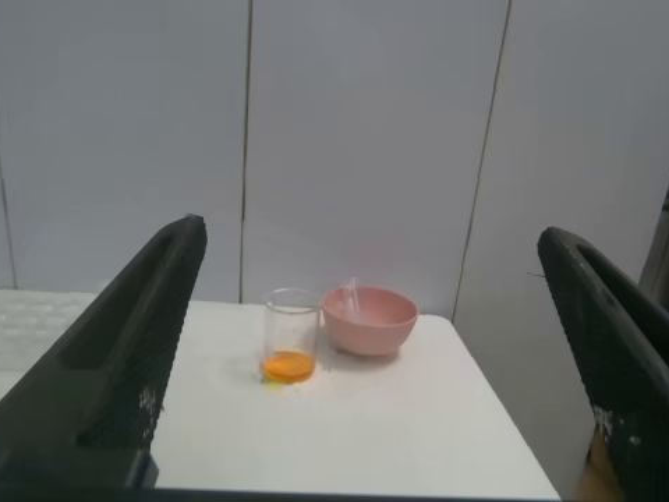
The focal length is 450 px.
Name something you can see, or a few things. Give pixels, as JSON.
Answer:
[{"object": "beaker", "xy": [291, 335]}]

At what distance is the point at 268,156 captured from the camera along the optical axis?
0.753 metres

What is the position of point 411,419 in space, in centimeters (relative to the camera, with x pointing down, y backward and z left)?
(20.7, -55.5, -9.5)

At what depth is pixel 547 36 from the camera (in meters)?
0.714

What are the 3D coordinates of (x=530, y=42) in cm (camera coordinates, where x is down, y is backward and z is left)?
(-33.0, -71.6, -31.0)

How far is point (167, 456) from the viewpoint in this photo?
1.520 feet

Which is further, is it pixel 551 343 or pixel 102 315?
pixel 551 343

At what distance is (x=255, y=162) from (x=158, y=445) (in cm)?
45.5

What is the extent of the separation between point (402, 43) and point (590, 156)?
0.378 m

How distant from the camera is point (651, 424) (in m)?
0.077

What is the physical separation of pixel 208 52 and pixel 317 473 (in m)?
0.614

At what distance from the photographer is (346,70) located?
28.30 inches

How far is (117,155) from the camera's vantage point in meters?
0.745

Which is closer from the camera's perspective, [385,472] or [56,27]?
[385,472]

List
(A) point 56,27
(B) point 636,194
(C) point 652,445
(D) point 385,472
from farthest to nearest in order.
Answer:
(B) point 636,194 > (A) point 56,27 > (D) point 385,472 > (C) point 652,445

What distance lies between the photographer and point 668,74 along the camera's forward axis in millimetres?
740

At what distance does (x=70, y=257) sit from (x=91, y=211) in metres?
0.097

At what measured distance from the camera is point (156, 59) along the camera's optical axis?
0.702 m
